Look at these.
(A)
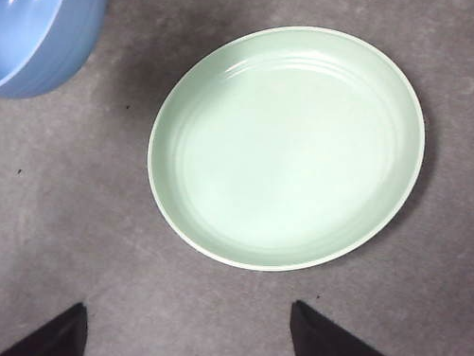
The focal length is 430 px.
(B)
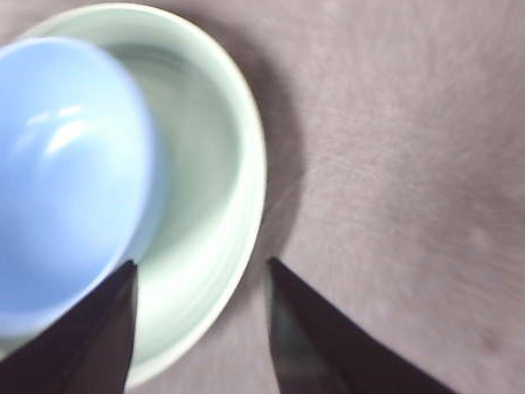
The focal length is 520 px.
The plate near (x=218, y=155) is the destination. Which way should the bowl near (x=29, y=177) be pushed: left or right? Right
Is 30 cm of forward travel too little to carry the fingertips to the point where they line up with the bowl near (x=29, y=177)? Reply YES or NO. NO
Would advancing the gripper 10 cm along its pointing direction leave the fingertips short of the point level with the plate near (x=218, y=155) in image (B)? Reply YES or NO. YES
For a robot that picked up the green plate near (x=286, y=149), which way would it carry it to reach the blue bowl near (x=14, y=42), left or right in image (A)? Left
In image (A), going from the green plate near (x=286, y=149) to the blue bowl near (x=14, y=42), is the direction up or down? Up
